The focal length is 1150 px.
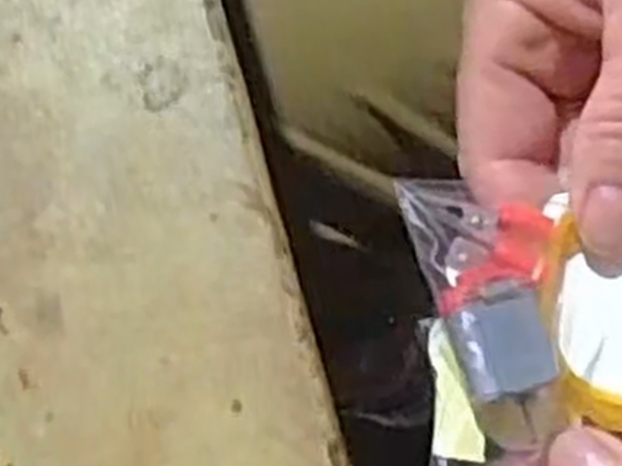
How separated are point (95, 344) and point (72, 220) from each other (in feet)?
0.098

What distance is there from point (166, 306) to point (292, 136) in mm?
126

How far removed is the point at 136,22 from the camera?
0.281 m

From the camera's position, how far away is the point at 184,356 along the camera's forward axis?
0.262 meters

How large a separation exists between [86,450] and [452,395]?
8.0 cm

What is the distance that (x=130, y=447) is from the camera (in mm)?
257

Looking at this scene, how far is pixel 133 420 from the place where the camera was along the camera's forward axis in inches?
10.19

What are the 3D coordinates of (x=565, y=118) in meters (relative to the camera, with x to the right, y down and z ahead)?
(0.062, -0.028, 0.276)

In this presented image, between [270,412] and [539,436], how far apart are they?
0.193 feet

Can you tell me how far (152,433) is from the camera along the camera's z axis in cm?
25.8

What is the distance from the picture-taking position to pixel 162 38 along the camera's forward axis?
0.916ft

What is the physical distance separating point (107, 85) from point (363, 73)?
123 mm

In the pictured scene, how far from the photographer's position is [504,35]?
25.9 centimetres

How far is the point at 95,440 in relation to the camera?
0.847 ft

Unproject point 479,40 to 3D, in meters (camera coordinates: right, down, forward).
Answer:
(0.039, -0.045, 0.263)

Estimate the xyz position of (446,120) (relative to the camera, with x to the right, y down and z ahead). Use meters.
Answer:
(0.046, -0.038, 0.385)

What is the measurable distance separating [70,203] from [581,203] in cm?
11.8

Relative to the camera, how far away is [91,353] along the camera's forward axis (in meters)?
0.263
